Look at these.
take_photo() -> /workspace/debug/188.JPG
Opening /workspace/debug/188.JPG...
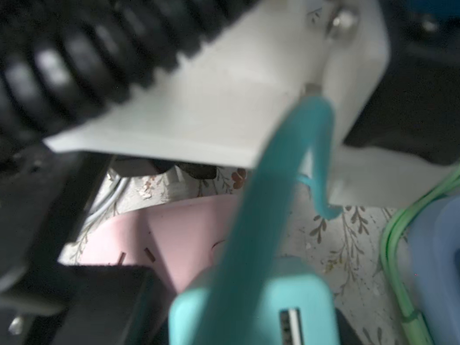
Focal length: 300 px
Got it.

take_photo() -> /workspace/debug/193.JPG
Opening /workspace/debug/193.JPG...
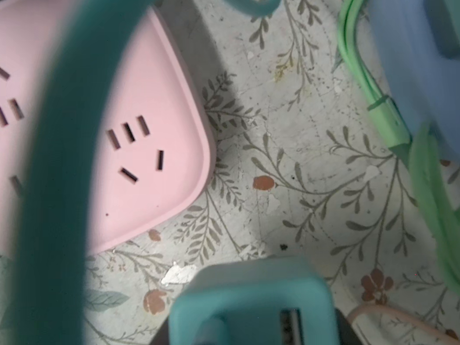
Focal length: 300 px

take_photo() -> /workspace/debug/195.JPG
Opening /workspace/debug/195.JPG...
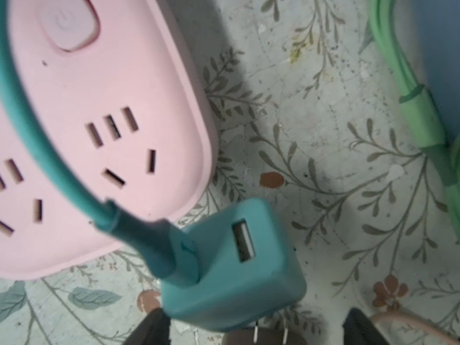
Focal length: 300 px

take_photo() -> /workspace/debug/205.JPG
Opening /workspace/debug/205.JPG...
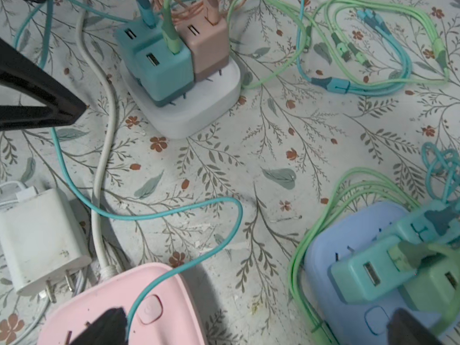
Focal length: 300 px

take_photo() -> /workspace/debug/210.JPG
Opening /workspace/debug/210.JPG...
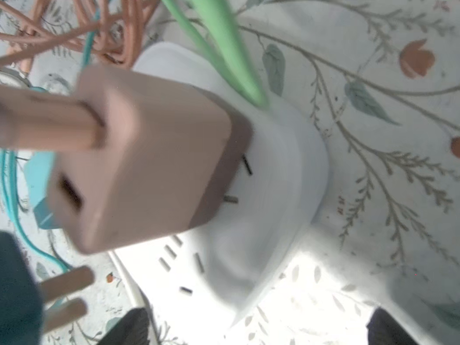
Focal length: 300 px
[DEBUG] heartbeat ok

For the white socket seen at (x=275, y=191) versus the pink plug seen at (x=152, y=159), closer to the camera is the pink plug.
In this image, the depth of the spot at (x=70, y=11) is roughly 22 cm.
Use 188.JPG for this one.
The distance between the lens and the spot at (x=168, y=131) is 6 cm.
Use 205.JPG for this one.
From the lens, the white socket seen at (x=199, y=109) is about 27 cm away.
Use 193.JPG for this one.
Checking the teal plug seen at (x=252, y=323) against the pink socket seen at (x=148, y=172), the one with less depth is the teal plug.
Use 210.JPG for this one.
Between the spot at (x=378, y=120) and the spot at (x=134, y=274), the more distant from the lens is the spot at (x=134, y=274).
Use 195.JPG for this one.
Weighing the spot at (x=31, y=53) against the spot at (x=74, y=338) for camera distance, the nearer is the spot at (x=31, y=53).
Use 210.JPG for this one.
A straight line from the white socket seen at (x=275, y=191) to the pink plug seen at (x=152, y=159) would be 4 cm long.
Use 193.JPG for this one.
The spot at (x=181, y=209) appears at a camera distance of 12 cm.
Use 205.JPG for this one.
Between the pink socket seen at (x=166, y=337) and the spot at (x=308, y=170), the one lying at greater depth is the spot at (x=308, y=170).
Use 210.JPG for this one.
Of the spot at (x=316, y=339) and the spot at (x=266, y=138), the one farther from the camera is the spot at (x=316, y=339).
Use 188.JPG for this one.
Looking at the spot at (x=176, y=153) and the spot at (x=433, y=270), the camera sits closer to the spot at (x=176, y=153).
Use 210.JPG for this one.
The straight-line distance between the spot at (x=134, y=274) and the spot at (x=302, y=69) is 11 cm.
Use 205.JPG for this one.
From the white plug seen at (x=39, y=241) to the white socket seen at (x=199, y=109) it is 15 cm.
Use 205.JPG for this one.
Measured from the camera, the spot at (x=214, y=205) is 27 cm away.
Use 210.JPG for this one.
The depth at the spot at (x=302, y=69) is 12 cm.
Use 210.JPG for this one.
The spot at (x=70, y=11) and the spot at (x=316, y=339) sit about 25 cm from each other.
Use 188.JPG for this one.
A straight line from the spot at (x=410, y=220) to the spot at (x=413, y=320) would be 5 cm long.
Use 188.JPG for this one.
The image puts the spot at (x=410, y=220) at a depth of 17 cm.
